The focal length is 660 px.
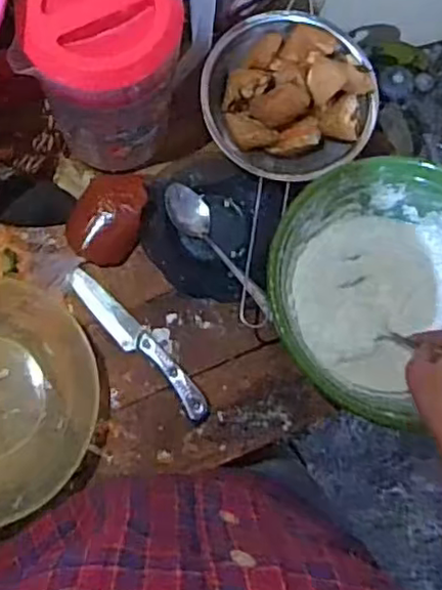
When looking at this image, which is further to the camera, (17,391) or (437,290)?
(437,290)

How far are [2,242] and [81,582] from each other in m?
0.427

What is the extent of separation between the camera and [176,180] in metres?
0.673

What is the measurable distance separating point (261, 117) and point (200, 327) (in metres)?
0.220

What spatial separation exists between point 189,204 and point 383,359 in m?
0.240

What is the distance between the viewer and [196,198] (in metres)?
0.673

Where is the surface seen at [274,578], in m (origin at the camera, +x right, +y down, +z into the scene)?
(0.022, 0.125, 0.325)

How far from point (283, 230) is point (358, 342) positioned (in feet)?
0.457

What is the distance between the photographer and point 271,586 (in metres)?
0.318

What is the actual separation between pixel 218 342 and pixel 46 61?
32.8 cm

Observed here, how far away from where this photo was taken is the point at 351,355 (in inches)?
26.65

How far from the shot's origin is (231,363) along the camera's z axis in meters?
0.675

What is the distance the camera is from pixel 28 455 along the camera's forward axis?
621 mm

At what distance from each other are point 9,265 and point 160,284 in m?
0.156

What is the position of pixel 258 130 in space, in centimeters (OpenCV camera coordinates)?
(3.7, -16.5, 65.3)

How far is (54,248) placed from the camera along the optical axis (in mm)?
675

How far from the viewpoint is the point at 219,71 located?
2.147 feet

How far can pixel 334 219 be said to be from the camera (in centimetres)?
68.8

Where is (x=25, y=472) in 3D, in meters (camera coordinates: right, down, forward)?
(-0.181, 0.161, 0.616)

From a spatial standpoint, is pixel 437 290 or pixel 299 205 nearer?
pixel 299 205
